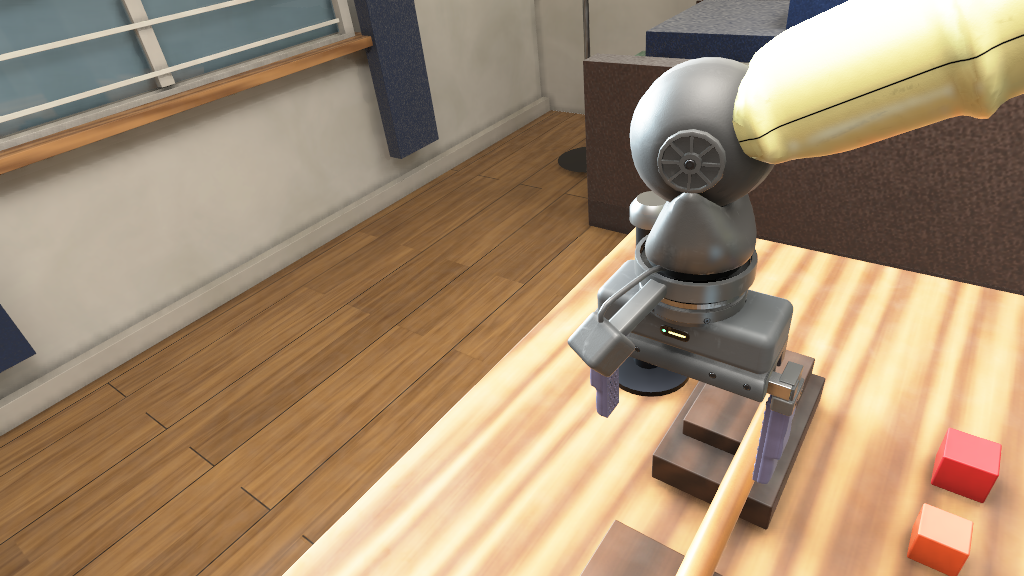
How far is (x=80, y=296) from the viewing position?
2.094m

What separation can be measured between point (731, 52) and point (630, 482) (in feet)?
6.510

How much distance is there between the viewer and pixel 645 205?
0.634 meters

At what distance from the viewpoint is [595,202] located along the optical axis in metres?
2.602

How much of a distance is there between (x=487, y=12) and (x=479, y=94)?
1.466 ft

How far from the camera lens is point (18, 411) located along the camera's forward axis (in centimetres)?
197.3

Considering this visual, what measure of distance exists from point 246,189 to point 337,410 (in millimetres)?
1147

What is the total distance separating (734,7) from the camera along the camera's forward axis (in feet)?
8.196

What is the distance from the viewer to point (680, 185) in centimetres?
29.5

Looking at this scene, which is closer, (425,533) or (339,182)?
(425,533)

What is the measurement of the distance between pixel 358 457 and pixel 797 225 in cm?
167.3

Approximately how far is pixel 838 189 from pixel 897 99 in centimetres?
198.1

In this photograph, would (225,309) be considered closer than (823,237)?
No

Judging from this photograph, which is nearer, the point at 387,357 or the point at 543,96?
the point at 387,357

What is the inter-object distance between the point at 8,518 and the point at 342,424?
0.933m

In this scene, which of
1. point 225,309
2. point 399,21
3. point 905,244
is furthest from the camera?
point 399,21

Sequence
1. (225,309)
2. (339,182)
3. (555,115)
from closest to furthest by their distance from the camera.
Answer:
1. (225,309)
2. (339,182)
3. (555,115)

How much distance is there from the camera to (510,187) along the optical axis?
122.33 inches

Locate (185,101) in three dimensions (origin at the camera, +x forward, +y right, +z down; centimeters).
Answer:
(205.7, -112.7, -64.4)

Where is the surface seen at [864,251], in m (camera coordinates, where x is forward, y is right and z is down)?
(2.030, 1.201, -0.124)

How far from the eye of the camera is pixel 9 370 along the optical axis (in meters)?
1.982

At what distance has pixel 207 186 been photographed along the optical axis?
235.5cm

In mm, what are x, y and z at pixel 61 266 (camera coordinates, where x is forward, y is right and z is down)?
(2023, -1530, -73)
